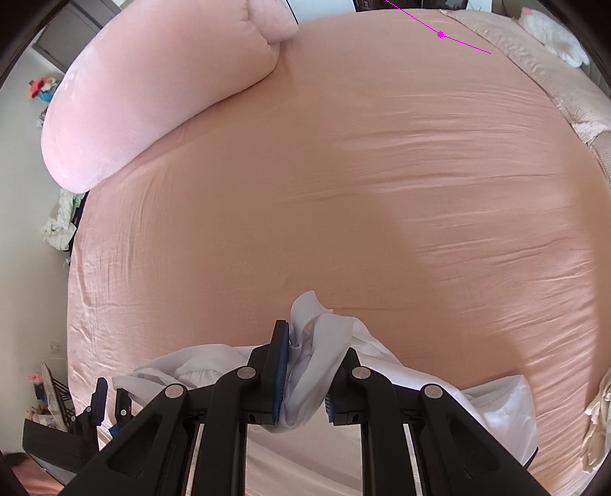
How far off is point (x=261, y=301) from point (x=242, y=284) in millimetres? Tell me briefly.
The distance is about 35 mm.
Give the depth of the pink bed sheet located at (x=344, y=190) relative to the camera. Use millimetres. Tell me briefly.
I'd say 276 mm.
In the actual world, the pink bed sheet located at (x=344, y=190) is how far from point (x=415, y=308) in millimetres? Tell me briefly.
Close to 155 mm.
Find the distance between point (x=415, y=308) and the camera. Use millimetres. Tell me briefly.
Around 212 mm.
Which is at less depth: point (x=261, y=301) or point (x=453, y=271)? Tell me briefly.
Closer: point (x=453, y=271)
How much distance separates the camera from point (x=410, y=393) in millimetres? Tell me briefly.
The camera is 67 mm from point (x=410, y=393).
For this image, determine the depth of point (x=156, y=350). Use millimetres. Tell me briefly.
About 292 mm.
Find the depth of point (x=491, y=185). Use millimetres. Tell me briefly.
Somewhere near 219 mm.
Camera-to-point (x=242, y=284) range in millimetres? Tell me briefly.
Approximately 279 mm.
